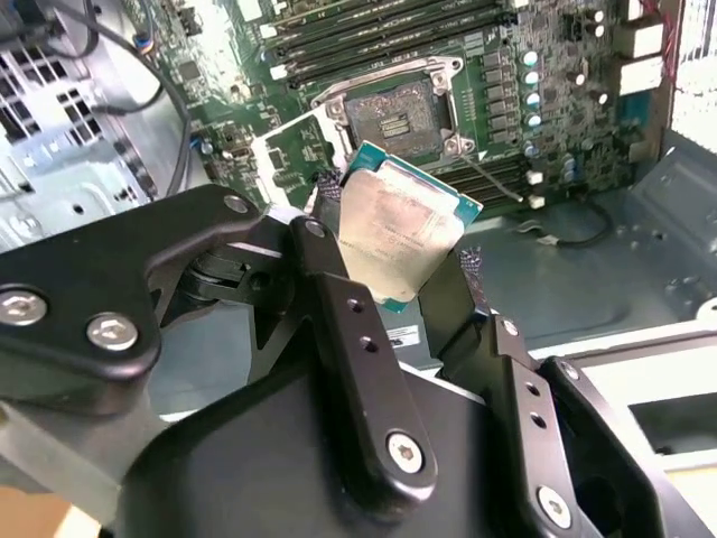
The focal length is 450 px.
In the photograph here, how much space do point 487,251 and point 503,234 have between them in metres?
0.023

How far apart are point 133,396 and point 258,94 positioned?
0.901ft

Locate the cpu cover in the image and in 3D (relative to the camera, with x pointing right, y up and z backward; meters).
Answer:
(294, 151), at (-0.045, 0.083, -0.321)

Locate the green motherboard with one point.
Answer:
(560, 101)

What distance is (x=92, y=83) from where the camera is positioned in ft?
1.016

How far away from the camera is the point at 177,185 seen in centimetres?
28.5

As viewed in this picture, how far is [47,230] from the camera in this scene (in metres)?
0.268

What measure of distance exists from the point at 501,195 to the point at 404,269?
21.0cm

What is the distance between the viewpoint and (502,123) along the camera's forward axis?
0.300 meters

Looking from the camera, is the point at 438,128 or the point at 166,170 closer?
the point at 438,128

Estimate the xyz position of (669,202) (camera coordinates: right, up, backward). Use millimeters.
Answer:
(179, 37, -251)

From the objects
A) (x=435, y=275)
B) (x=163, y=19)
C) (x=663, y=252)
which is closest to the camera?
(x=435, y=275)

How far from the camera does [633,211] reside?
0.282 m

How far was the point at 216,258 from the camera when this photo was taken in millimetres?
98

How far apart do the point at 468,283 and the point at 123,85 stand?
0.971ft

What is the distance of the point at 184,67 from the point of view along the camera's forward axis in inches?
11.42

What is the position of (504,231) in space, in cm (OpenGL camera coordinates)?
(11.3, 2.7, -34.0)

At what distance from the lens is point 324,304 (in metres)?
0.084

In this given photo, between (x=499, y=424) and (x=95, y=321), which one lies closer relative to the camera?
(x=95, y=321)
